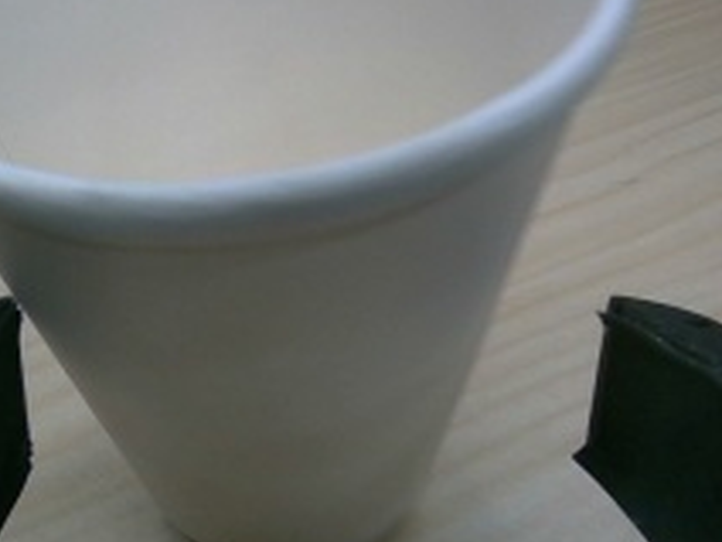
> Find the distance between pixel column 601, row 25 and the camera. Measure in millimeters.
It's 79 mm away.
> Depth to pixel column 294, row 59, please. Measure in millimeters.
132 mm or so.
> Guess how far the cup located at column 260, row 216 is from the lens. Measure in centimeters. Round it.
I'd say 6 cm.
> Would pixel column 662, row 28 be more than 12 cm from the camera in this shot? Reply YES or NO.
YES
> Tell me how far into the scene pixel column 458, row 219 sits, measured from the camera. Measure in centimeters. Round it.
Its depth is about 8 cm.
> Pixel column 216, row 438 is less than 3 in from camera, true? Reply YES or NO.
NO
